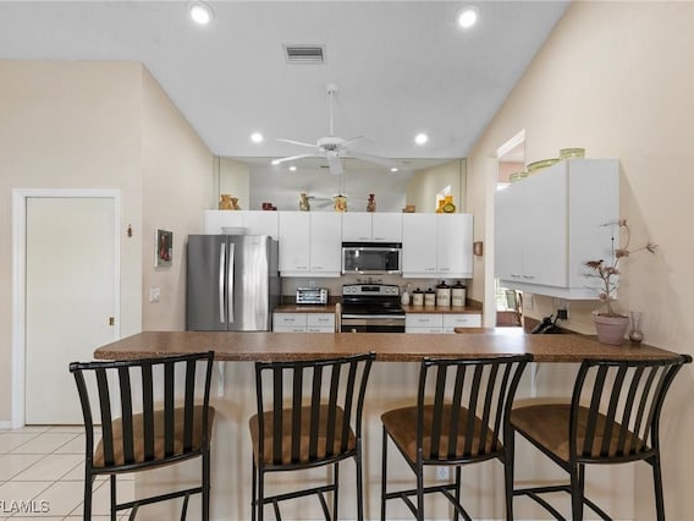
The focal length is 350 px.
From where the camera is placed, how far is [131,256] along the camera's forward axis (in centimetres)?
303

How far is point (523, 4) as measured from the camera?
2425 mm

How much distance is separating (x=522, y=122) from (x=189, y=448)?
3.39 m

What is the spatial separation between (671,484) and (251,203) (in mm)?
4724

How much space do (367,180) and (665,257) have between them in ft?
11.8

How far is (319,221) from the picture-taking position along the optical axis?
4.58 metres

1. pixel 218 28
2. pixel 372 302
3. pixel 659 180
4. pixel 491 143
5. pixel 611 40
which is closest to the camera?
pixel 659 180

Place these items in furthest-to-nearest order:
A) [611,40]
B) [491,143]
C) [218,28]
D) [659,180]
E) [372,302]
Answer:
[372,302], [491,143], [218,28], [611,40], [659,180]

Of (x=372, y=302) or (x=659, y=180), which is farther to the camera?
(x=372, y=302)

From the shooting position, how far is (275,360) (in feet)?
5.02

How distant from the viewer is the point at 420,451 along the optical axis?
1348 mm

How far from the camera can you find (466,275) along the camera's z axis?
178 inches

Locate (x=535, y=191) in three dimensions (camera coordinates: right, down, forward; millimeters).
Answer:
(1201, -438, 2205)

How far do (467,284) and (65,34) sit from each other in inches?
187

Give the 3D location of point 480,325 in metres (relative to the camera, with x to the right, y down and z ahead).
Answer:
(1.61, 0.79, 4.18)

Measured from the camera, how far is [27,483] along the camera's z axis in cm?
236

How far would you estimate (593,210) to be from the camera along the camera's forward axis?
1926 millimetres

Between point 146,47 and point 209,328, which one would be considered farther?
point 209,328

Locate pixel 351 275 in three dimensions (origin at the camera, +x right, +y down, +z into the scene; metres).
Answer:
(0.06, 0.21, 4.89)

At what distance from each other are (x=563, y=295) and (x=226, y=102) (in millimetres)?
3451

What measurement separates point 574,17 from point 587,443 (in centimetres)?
264

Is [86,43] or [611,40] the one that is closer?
[611,40]

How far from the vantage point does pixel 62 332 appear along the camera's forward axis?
10.2 feet
